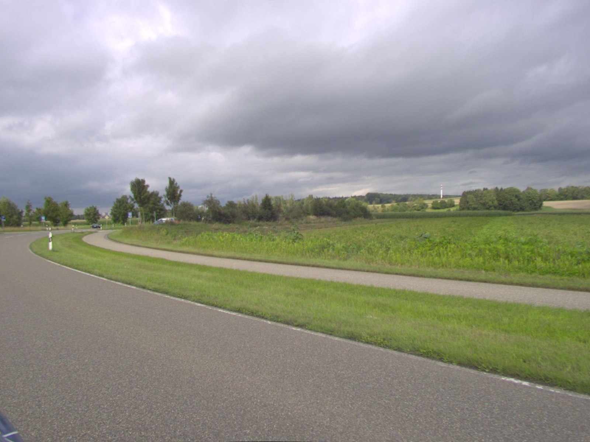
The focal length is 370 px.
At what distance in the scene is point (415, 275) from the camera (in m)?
10.8

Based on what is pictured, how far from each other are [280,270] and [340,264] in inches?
85.6

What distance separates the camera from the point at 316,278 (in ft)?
35.3

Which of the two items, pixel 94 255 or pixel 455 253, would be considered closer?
pixel 455 253

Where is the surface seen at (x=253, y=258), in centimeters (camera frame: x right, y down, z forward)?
(-187, 161, 1610)

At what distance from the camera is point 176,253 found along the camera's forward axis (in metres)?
20.3

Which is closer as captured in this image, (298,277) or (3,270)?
(298,277)

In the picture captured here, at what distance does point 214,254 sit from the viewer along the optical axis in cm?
1831

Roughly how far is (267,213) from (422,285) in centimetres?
6969

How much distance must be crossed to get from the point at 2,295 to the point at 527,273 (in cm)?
1291

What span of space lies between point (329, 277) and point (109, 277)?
20.8 ft

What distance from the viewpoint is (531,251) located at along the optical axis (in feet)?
37.6

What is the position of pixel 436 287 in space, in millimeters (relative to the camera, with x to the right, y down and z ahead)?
(3364, 1549, 9022)

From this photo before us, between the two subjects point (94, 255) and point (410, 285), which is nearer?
point (410, 285)

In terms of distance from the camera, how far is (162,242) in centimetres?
2727

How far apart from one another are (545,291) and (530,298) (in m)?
1.22

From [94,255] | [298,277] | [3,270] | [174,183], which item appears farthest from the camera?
[174,183]

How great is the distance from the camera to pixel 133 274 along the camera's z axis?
11.4 m

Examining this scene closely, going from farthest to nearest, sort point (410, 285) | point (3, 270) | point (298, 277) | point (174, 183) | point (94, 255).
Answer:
point (174, 183) > point (94, 255) > point (3, 270) > point (298, 277) > point (410, 285)

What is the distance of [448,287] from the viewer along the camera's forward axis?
901 cm

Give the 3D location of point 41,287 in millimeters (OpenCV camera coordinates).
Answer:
(-6408, 1648, 8922)

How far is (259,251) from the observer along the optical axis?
1776 cm

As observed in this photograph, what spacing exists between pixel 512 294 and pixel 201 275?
26.8ft
